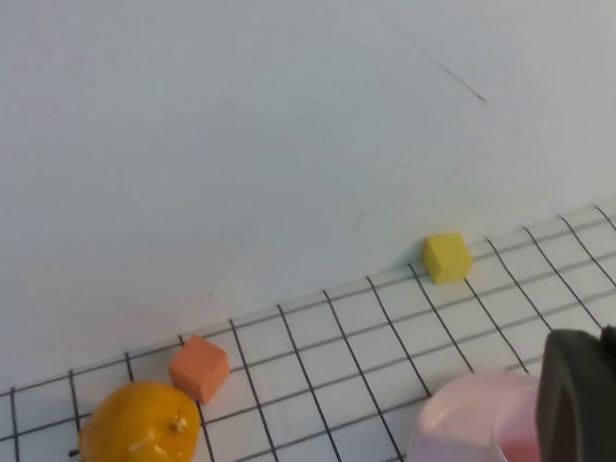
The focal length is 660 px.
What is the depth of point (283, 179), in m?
0.528
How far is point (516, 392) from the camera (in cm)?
58.7
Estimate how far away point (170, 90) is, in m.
0.426
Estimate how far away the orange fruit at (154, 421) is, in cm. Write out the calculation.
Physical span ≈ 8.5 cm
Edge pixels: (86, 421), (200, 421)
Span in the image = 200 - 86 = 114 px
Distance from the camera = focal length · physical span / span in the image = 660 · 8.5 / 114 = 49.2 cm
